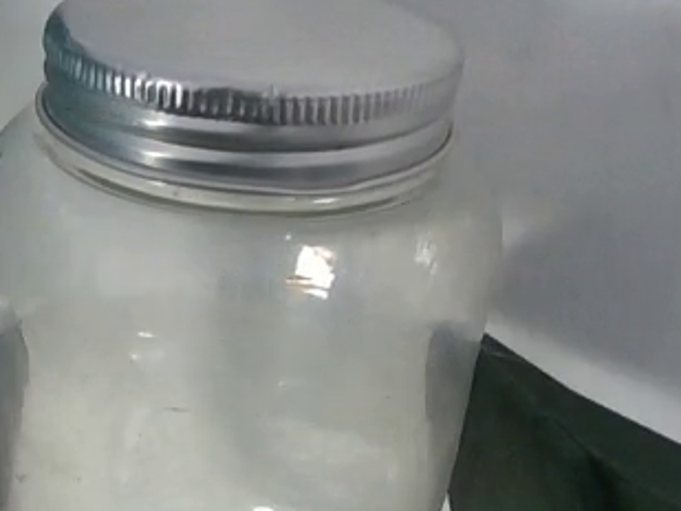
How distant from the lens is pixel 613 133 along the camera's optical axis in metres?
0.134

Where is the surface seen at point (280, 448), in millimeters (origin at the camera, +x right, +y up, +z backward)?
(-7, -24, -107)

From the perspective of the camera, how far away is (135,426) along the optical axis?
0.103m

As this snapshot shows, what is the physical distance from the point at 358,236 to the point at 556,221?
5.5cm

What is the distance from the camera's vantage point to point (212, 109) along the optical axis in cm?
8.9

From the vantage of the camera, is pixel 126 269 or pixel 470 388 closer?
pixel 126 269

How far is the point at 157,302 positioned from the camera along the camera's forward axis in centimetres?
9.7

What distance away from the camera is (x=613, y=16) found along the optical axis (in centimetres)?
12.7

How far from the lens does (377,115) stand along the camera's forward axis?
97 millimetres

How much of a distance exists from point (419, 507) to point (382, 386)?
0.027m

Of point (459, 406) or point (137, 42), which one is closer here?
point (137, 42)

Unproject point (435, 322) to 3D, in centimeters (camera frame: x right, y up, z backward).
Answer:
(1.2, -0.9, -11.5)

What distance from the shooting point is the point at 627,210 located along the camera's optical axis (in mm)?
138

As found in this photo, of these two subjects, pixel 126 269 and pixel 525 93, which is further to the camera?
pixel 525 93

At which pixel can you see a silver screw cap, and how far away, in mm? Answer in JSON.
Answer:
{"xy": [250, 71], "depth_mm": 94}

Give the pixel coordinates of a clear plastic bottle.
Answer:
[234,432]

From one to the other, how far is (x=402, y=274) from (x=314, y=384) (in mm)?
17

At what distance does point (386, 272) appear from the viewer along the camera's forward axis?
10.4 cm
